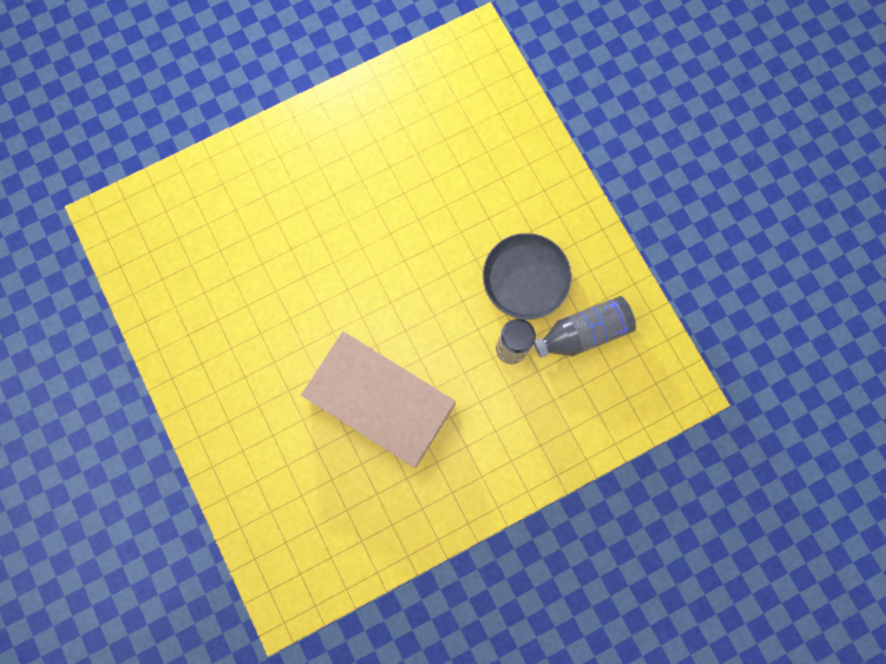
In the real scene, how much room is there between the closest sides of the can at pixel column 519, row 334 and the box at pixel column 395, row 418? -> around 10.7 cm
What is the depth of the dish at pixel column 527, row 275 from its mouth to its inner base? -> around 2.6 cm
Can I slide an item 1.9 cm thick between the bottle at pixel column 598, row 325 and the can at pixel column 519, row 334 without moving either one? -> no
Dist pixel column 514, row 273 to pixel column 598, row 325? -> around 17.6 cm
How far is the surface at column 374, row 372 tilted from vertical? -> around 90°
